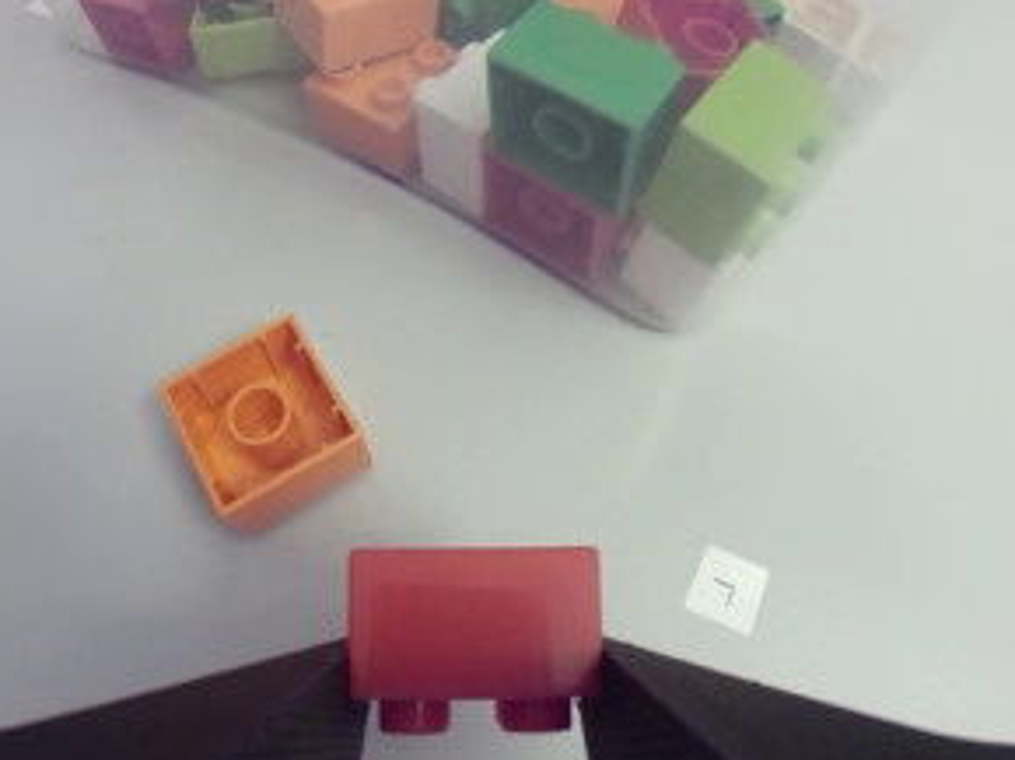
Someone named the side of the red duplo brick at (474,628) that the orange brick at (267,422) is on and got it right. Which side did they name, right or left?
left

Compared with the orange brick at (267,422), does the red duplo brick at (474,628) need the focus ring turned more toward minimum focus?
yes

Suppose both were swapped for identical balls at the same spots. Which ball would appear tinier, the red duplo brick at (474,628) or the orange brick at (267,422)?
the orange brick

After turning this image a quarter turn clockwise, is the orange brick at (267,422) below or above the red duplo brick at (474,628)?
above

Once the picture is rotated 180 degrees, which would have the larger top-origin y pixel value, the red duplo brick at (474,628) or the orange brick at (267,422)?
the orange brick

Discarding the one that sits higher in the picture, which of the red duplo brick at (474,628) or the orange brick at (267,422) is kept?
the red duplo brick

